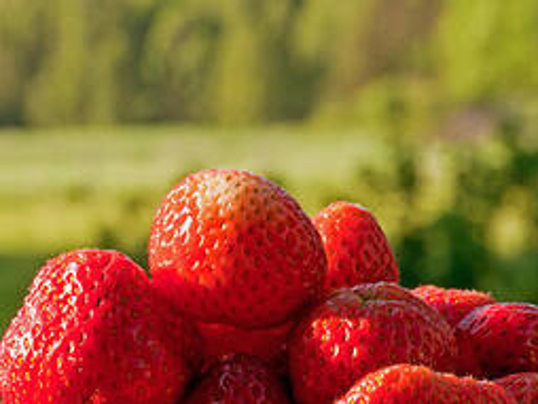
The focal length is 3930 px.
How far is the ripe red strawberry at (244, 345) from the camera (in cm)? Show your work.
Opposite edges: (200, 344), (286, 345)
Real span ≈ 1.9 cm
Span in the image = √((286 − 200)² + (345 − 344)²) = 86 px
Distance = focal length × real span ÷ span in the image = 3930 × 1.9 ÷ 86 = 86.8 cm
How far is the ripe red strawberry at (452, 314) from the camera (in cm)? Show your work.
Opposite edges: (462, 288), (462, 373)
Real span ≈ 2.0 cm
Span in the image = 373 − 288 = 85 px
Distance = focal length × real span ÷ span in the image = 3930 × 2.0 ÷ 85 = 92.5 cm
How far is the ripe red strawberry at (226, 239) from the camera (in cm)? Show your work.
Opposite edges: (148, 250), (324, 251)
Real span ≈ 3.9 cm
Span in the image = √((324 − 148)² + (251 − 250)²) = 176 px
Distance = focal length × real span ÷ span in the image = 3930 × 3.9 ÷ 176 = 87.1 cm
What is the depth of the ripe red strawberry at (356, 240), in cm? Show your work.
Opposite edges: (345, 201), (361, 284)
Real span ≈ 1.9 cm
Span in the image = √((361 − 345)² + (284 − 201)²) = 85 px
Distance = focal length × real span ÷ span in the image = 3930 × 1.9 ÷ 85 = 87.8 cm
